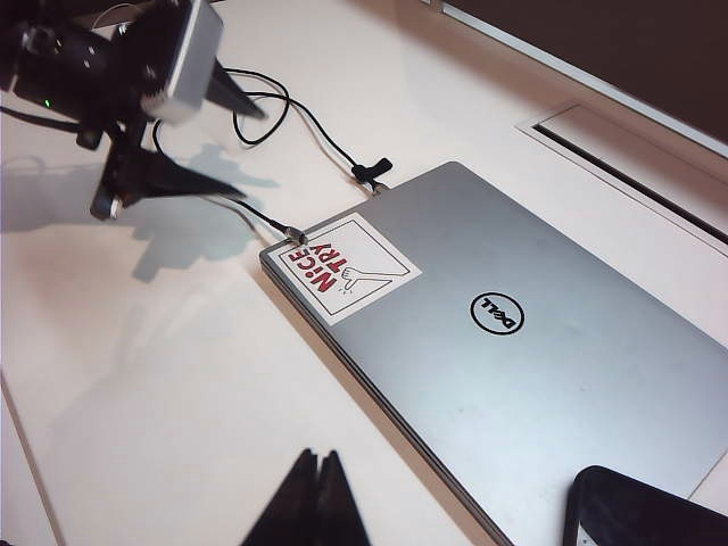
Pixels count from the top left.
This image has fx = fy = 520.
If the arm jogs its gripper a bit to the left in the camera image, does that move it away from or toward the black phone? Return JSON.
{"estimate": "away from"}

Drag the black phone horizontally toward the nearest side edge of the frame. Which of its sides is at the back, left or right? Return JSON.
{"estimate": "left"}

